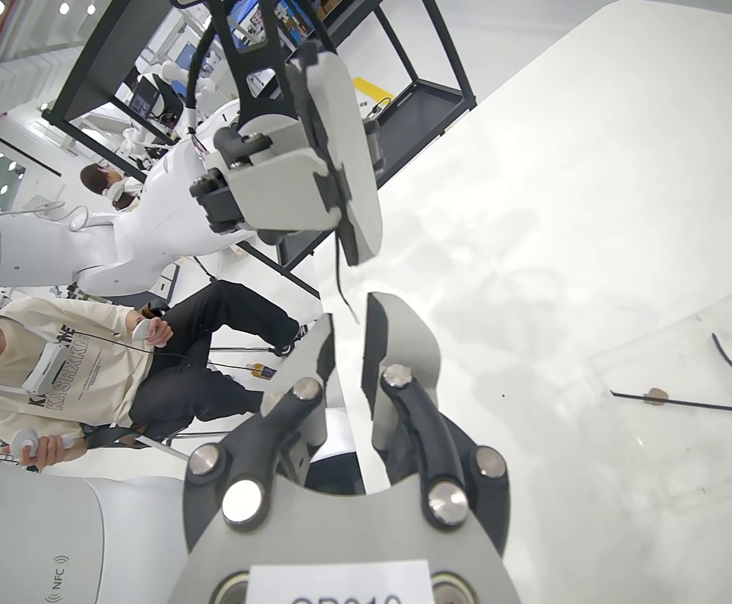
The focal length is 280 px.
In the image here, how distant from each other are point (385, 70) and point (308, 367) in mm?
3049

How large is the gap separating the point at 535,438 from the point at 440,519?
0.199 m

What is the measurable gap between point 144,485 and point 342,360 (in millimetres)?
304

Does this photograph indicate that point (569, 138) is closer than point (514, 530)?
No

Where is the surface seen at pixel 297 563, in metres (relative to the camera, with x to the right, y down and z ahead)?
(-0.011, 0.049, 0.050)

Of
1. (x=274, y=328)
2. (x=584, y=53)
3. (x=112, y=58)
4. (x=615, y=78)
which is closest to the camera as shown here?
(x=615, y=78)

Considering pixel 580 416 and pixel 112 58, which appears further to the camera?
pixel 112 58

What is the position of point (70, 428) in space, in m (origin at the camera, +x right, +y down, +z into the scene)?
(-0.870, 0.378, 0.769)

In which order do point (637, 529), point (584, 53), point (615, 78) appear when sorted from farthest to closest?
point (584, 53) > point (615, 78) > point (637, 529)

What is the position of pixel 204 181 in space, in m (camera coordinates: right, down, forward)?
(-0.064, -0.051, 0.111)

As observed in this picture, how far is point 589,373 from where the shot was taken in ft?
0.642

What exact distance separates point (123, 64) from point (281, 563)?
983 mm

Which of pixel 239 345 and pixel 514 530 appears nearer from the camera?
pixel 514 530

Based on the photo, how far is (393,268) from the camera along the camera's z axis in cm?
36.8

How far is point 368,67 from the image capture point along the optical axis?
257.9cm

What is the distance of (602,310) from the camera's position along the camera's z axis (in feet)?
0.673

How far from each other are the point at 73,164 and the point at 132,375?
4.196 m

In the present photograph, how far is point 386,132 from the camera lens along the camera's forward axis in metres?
0.957

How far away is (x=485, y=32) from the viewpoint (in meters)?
1.664

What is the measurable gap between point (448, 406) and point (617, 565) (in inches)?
5.76

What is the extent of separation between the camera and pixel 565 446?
0.614 ft

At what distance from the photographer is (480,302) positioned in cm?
27.3

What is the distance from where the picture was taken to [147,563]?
0.888ft
